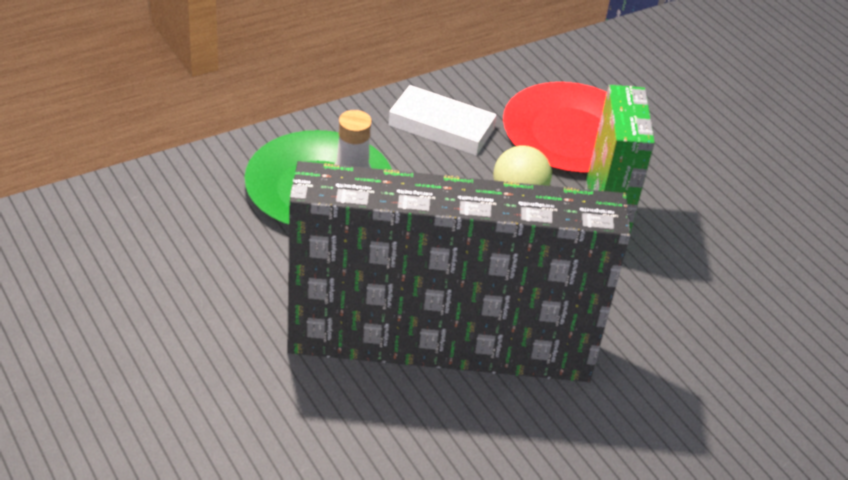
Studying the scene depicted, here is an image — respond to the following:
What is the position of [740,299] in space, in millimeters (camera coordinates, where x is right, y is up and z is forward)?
(346, -65, 1407)

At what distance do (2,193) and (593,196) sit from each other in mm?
1893

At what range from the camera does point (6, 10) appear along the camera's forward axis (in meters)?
3.237

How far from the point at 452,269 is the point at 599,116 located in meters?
0.490

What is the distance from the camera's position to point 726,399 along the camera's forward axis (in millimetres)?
1302

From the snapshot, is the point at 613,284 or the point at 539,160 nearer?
the point at 613,284

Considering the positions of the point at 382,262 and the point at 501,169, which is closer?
the point at 382,262

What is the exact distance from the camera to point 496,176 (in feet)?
4.797

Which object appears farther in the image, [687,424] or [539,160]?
[539,160]

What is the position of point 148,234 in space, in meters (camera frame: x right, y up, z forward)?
(-0.300, 0.006, 1.403)

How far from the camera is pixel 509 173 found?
4.745ft

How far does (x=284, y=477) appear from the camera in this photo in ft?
3.903

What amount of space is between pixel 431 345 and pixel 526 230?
7.17 inches

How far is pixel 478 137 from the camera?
60.39 inches

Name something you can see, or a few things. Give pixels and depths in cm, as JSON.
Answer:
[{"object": "plate", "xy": [557, 122], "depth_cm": 159.8}, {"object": "ball", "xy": [523, 167], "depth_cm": 144.3}]

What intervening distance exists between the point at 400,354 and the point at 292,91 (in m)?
1.893

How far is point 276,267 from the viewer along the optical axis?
1.383 m

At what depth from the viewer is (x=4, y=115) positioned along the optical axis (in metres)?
2.945
